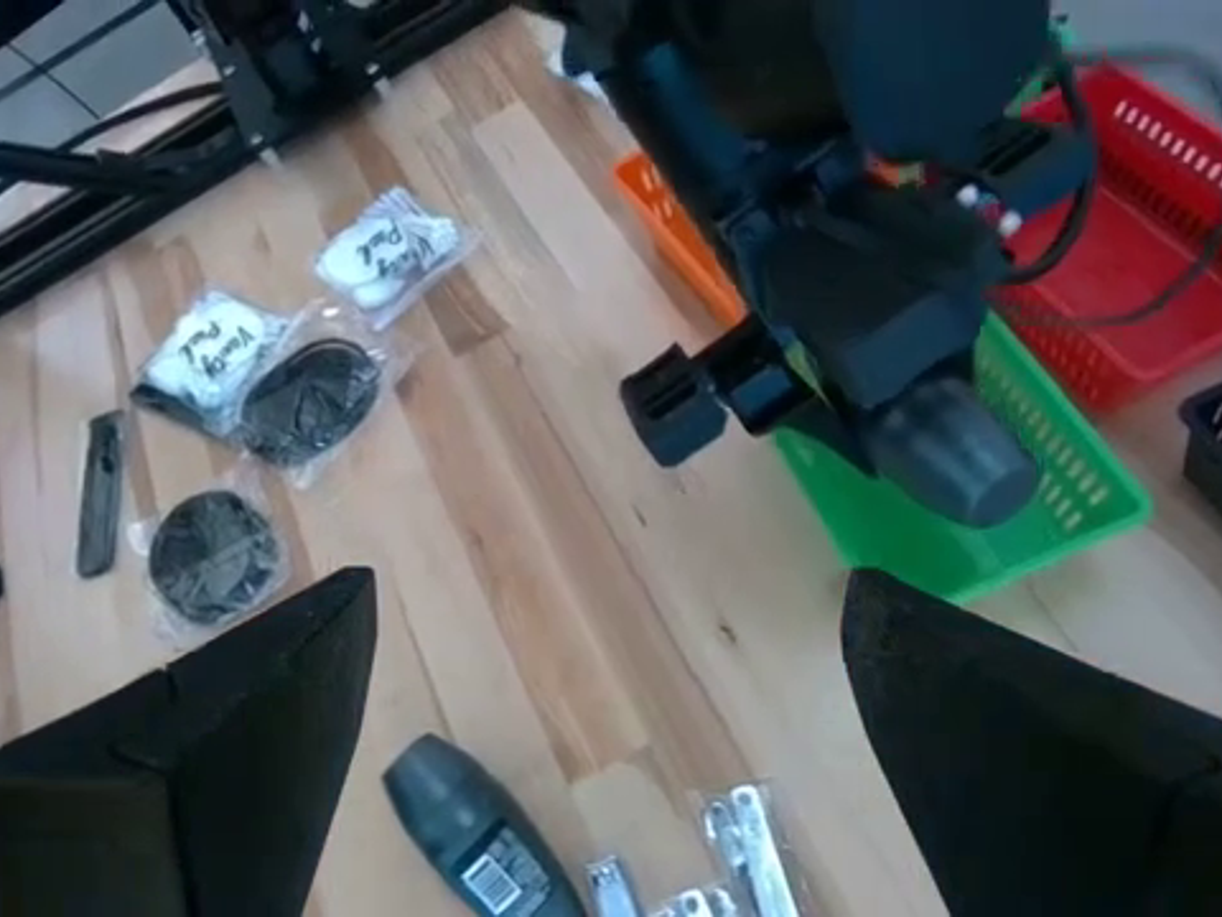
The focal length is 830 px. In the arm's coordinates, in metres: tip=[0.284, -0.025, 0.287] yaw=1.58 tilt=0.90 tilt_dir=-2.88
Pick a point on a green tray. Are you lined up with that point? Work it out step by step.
Green tray: at (958, 561)
Spot straight below the gripper: (756, 816)
Error right in the picture: about 0.104 m
Error up in the picture: about 0.106 m
Picture right, in the arm's axes = (cos(yaw), sin(yaw)) = (cos(1.58), sin(1.58)) = (-0.009, 1.000)
Picture up, in the arm's axes = (-sin(yaw), cos(yaw)) = (-1.000, -0.009)
Move = error right * picture right + error up * picture up = 0.104 * (-0.009, 1.000) + 0.106 * (-1.000, -0.009) = (-0.107, 0.103) m
Goal = tip + move = (0.284, -0.025) + (-0.107, 0.103) = (0.177, 0.078) m
Distance to move = sqrt((-0.107)^2 + 0.103^2) = 0.149 m
Lined up (within 0.02 m)? 0.149 >= 0.02, so no
